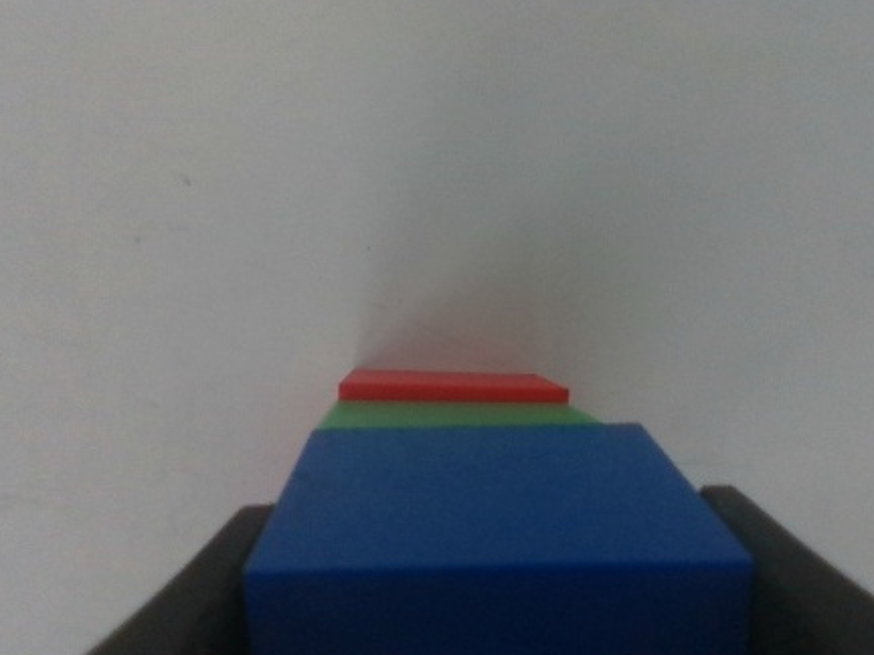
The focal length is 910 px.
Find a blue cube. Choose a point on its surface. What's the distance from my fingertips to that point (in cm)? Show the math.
Where the fingertips would meet: at (499, 574), depth ≈ 11.9 cm
Blue cube: at (494, 560), depth ≈ 10.5 cm
Forward = object depth - fingertip depth = 10.5 - 11.9 = -1.4 cm
Right of the fingertips ≈ -0.1 cm
Down from the fingertips ≈ -0.5 cm
Total distance = √(forward² + right² + down²) = √((-1.4)² + (-0.1)² + (-0.5)²) = 1.5 cm
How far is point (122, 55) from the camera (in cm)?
23.6
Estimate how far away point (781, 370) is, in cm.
25.7
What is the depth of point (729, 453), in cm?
25.6
